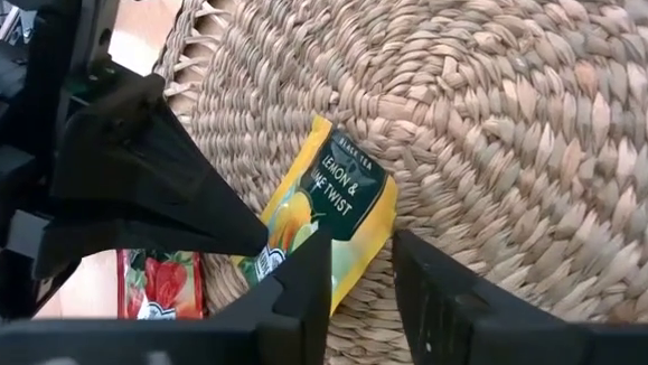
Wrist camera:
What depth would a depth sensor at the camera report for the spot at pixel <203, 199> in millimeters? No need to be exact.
138 millimeters
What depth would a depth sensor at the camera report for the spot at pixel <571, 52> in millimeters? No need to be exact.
110 millimeters
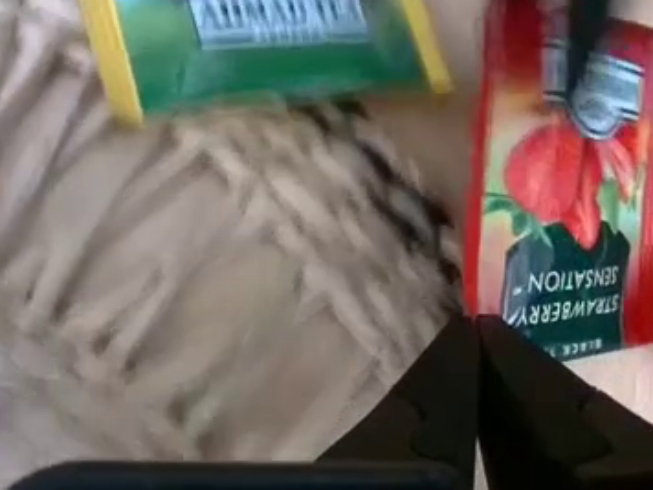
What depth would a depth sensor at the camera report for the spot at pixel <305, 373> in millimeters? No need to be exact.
108 millimeters
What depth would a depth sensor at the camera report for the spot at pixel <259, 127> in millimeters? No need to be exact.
113 millimeters
